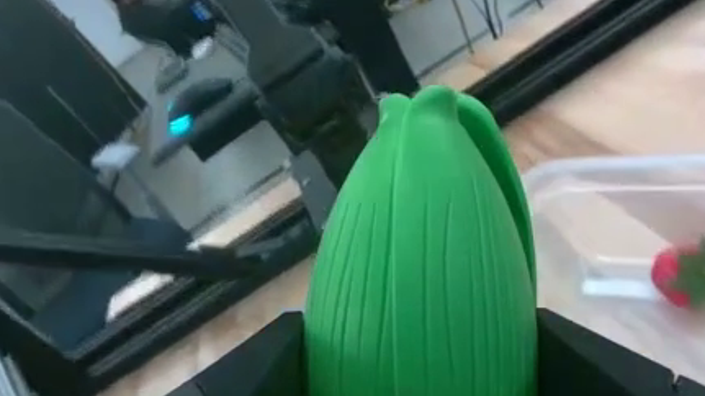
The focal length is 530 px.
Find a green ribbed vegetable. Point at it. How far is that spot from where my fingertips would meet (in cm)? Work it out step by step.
Where the fingertips would meet: at (418, 329), depth ≈ 10.9 cm
Green ribbed vegetable: at (419, 308), depth ≈ 8.3 cm
Forward = object depth − fingertip depth = 8.3 − 10.9 = -2.6 cm
Right of the fingertips ≈ -0.2 cm
Down from the fingertips ≈ -0.8 cm
Total distance = √(forward² + right² + down²) = √((-2.6)² + (-0.2)² + (-0.8)²) = 2.7 cm
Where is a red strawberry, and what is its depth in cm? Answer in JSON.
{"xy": [687, 275], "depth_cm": 26.5}
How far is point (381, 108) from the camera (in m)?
0.10
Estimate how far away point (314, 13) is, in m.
0.79
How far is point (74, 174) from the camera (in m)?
1.78
